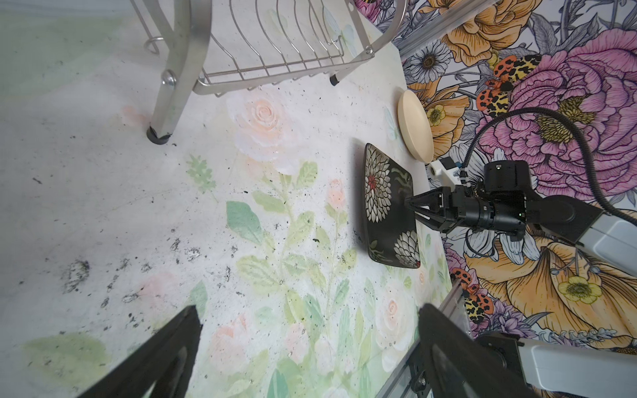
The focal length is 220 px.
Give the straight-line distance between the dish rack seen at [277, 40] and the tool tip.
34.6 centimetres
How far forward of the tool tip is the plate seen at [388, 183], along the tool axis?
32.9 centimetres
For the plate seen at [388, 183], what's the left/right correction for the gripper?
15.4 centimetres right
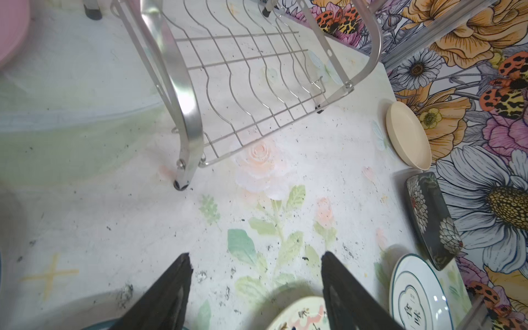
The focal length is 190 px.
Give the straight-line distance between the dish rack seen at [222, 56] and the tool tip.
30.4 centimetres
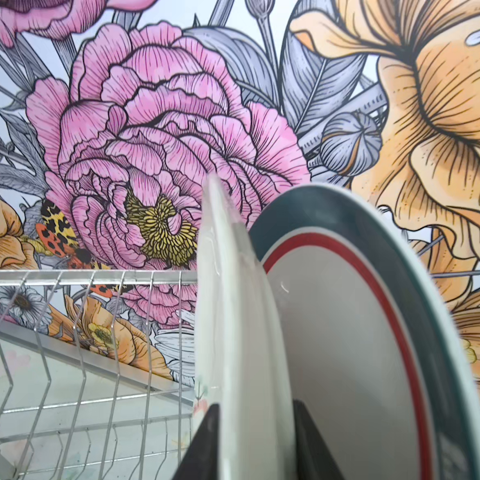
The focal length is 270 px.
Give the straight-line distance between the white plate seen at [379, 299] and the tool tip.
5.8 centimetres
